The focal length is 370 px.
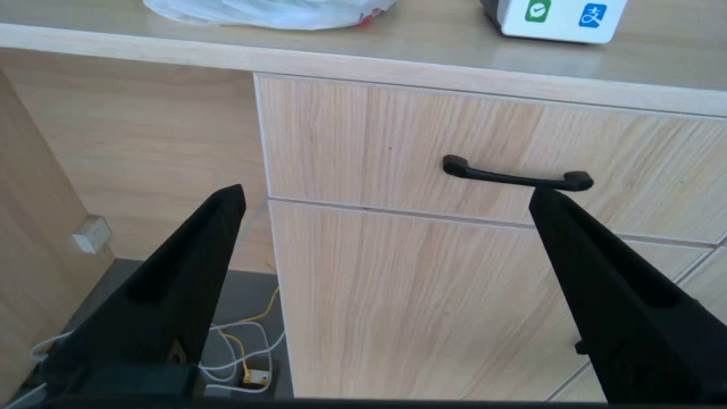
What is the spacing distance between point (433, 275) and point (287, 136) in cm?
24.0

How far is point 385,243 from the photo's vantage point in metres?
0.430

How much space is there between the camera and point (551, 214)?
0.388ft

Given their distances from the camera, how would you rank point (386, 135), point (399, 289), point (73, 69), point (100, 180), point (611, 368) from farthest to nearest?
1. point (100, 180)
2. point (73, 69)
3. point (399, 289)
4. point (386, 135)
5. point (611, 368)

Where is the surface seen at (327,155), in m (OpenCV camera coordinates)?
(-0.033, -0.054, 0.359)

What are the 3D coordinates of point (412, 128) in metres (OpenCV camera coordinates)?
(0.045, -0.073, 0.331)

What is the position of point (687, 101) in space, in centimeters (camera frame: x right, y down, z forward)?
(24.5, -8.3, 28.3)

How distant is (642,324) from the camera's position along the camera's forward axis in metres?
0.078

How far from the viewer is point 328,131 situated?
1.122 ft

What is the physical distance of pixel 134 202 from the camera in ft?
3.803

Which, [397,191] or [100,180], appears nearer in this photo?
[397,191]

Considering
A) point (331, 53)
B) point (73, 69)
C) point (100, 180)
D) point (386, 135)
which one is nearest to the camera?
point (331, 53)

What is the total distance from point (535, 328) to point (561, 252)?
460 millimetres

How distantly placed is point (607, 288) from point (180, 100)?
3.302ft

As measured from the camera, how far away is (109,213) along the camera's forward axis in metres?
1.196

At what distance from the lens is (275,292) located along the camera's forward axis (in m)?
1.274

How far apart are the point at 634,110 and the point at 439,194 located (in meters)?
0.173

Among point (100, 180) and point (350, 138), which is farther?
point (100, 180)

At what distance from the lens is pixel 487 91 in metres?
0.299

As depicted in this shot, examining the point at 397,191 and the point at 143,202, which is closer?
the point at 397,191

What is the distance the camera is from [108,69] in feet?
2.873

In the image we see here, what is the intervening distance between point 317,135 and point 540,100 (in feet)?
0.626

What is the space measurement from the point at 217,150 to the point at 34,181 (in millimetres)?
489
